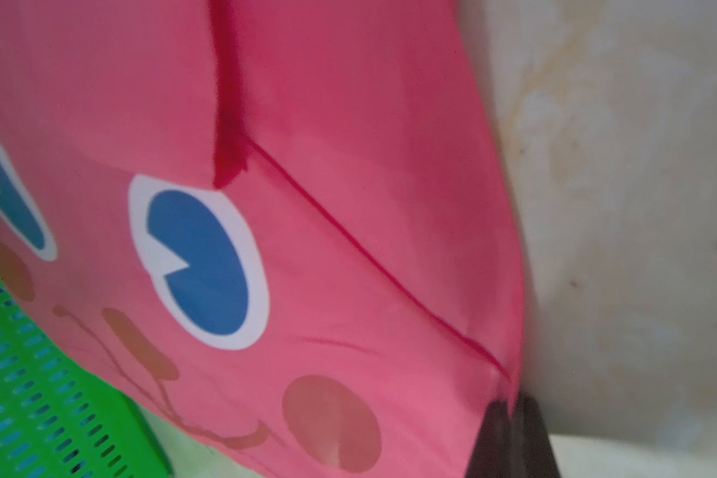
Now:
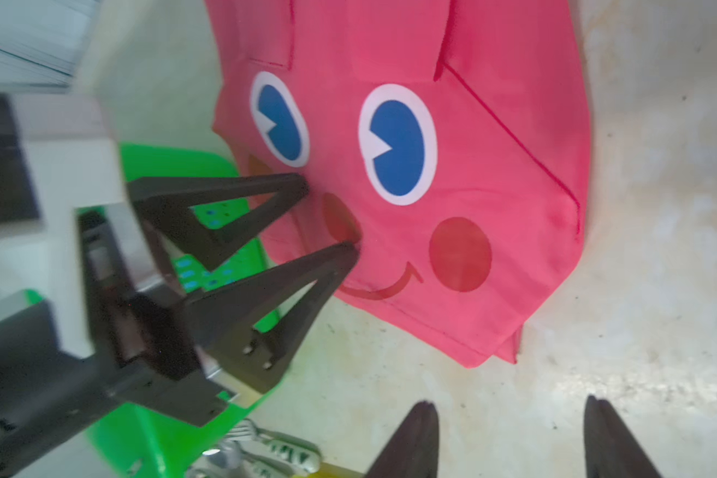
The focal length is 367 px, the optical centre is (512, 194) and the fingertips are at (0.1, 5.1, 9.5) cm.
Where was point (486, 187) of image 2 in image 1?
[356, 343]
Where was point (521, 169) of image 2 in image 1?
[408, 325]
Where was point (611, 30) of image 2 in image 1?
[569, 97]
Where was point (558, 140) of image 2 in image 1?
[469, 288]
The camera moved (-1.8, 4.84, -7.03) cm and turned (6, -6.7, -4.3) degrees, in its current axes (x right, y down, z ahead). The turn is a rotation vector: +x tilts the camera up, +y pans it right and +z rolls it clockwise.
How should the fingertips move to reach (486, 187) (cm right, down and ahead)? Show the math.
Match in image 1: (356, 343)
Lens distortion: small
Corrected for the turn = (356, 343) rotated by (-6, 6.7, 4.3) degrees = (387, 371)
Disparity in y = 371 − 187 = 184 px
Pixels from centre = 371 − 194 = 177 px
Depth = (focal length × move down − pixels from centre × move ahead) / disparity = (367 × 4.84 − 177 × (-7.03)) / 184 = (1776.28 − (-1244.31)) / 184 = 3020.59 / 184 = 16.4 cm
Right of the camera = (x − centre x) × depth / focal length = (486 − 512) × 16.4 / 367 = -1.2 cm
Down from the camera = (y − centre y) × depth / focal length = (187 − 194) × 16.4 / 367 = -0.3 cm
Offset = (right, down, depth) − fingertips = (-1.2, -0.3, 16.4) − (0.1, 5.1, 9.5) = (-1.3, -5.4, 6.9) cm
Between the fingers? no
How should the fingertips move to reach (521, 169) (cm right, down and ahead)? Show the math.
Match in image 1: (408, 325)
Lens distortion: small
Corrected for the turn = (408, 325) rotated by (-6, 6.7, 4.3) degrees = (439, 359)
Disparity in y = 359 − 169 = 190 px
Pixels from centre = 359 − 194 = 165 px
Depth = (focal length × move down − pixels from centre × move ahead) / disparity = (367 × 4.84 − 165 × (-7.03)) / 190 = (1776.28 − (-1159.95)) / 190 = 2936.23 / 190 = 15.5 cm
Right of the camera = (x − centre x) × depth / focal length = (521 − 512) × 15.5 / 367 = 0.4 cm
Down from the camera = (y − centre y) × depth / focal length = (169 − 194) × 15.5 / 367 = -1.1 cm
Offset = (right, down, depth) − fingertips = (0.4, -1.1, 15.5) − (0.1, 5.1, 9.5) = (0.3, -6.2, 6.0) cm
Between the fingers? no
